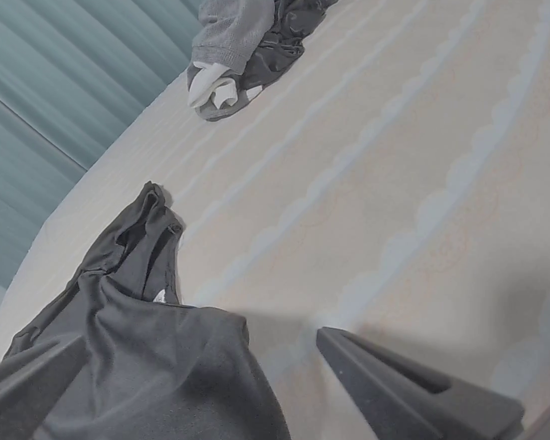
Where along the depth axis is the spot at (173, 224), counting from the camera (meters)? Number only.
0.244
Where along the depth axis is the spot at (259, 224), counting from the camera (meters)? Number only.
0.199
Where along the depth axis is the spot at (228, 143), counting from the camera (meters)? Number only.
0.307
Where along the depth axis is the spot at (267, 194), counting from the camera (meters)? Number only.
0.214
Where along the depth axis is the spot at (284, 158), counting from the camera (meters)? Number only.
0.229
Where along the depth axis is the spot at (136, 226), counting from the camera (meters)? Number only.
0.275
